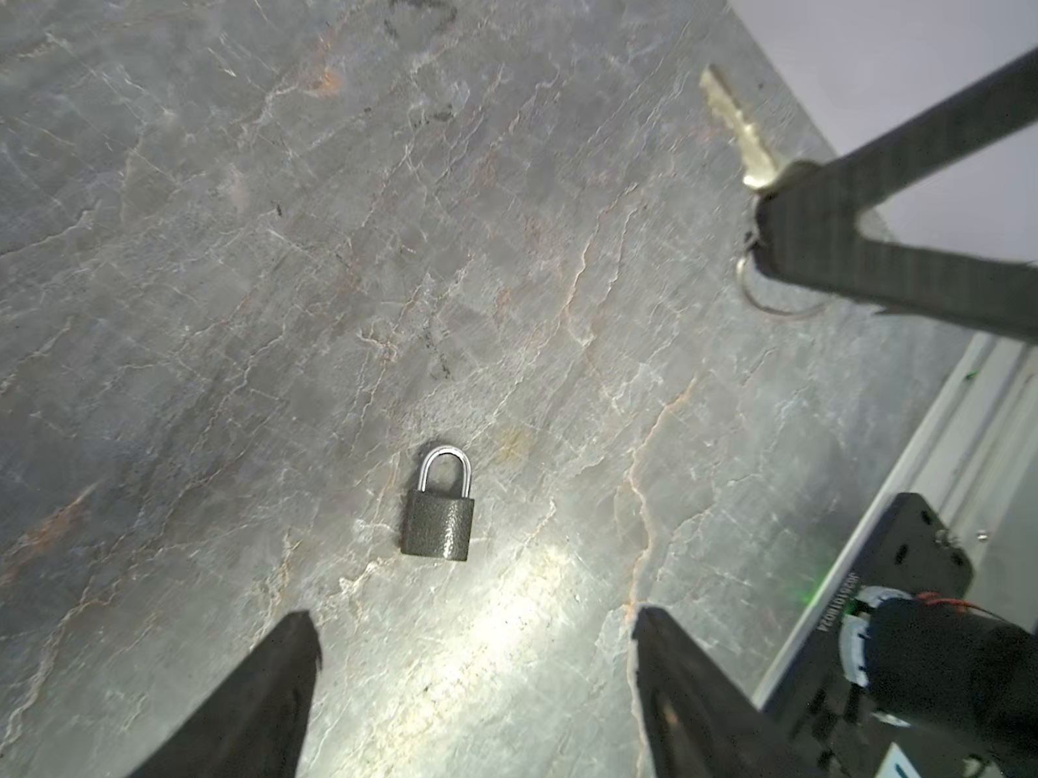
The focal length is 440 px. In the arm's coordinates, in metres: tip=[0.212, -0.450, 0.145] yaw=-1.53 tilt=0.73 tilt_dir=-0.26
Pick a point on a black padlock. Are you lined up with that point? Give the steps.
Black padlock: at (440, 517)
Spot straight below the gripper: (396, 561)
Error right in the picture ≈ 0.019 m
Error up in the picture ≈ 0.019 m
Picture right, in the arm's axes = (cos(yaw), sin(yaw)) = (cos(-1.53), sin(-1.53)) = (0.041, -0.999)
Picture up, in the arm's axes = (-sin(yaw), cos(yaw)) = (0.999, 0.041)
Move = error right · picture right + error up · picture up = 0.019 · (0.041, -0.999) + 0.019 · (0.999, 0.041) = (0.020, -0.018) m
Target = tip + move = (0.212, -0.450) + (0.020, -0.018) = (0.232, -0.468) m
Length of the move = √(0.020² + (-0.018)²) = 0.027 m
Lined up (within 0.02 m)? 0.027 ≥ 0.02, so no
